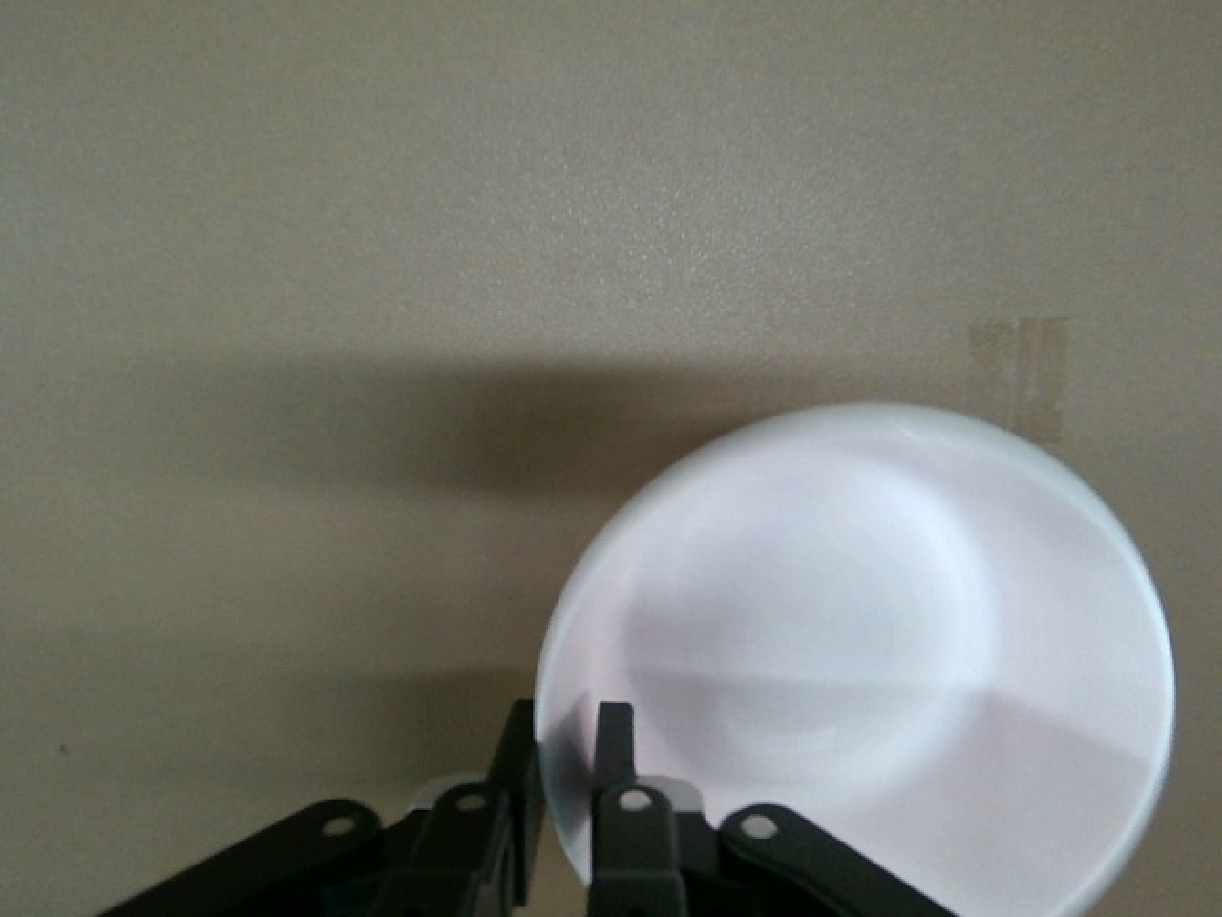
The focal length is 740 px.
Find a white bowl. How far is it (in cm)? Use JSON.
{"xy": [871, 619], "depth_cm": 16.3}
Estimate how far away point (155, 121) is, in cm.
16.1
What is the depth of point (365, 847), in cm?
10.7
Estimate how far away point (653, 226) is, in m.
0.164
